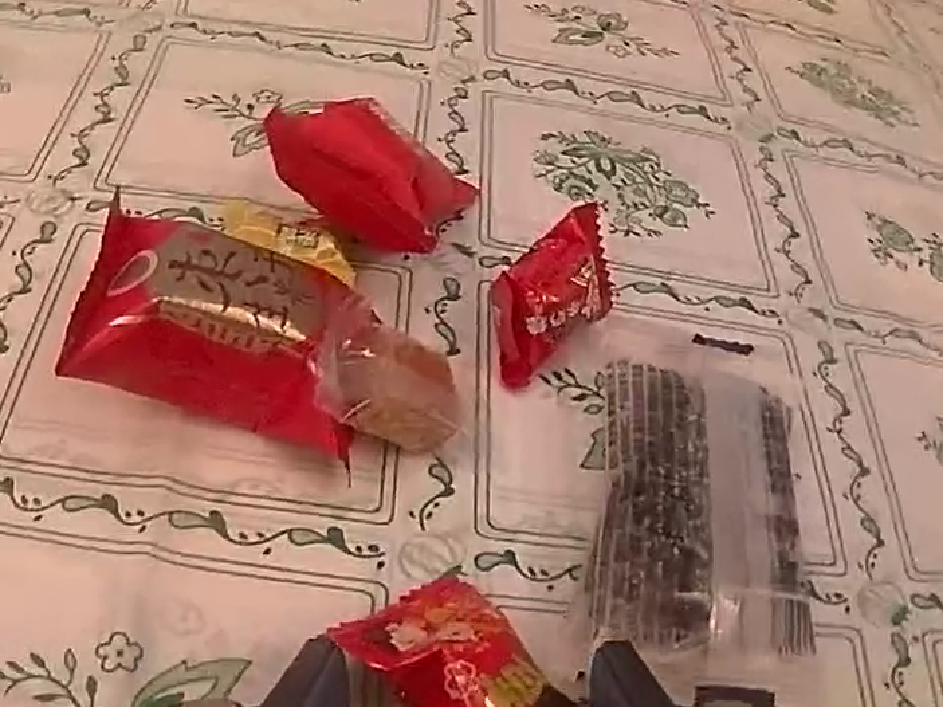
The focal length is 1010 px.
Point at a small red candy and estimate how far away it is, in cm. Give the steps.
Location: (554, 290)
Endpoints: (518, 259), (577, 325)
Apparent span = √((577 - 518)² + (325 - 259)²) = 89 px
Physical span ≈ 2.1 cm
Distance = focal length · physical span / apparent span = 1010 · 2.1 / 89 = 23.8 cm
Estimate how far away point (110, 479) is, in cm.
19.0
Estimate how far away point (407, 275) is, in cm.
24.4
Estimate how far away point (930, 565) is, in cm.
21.9
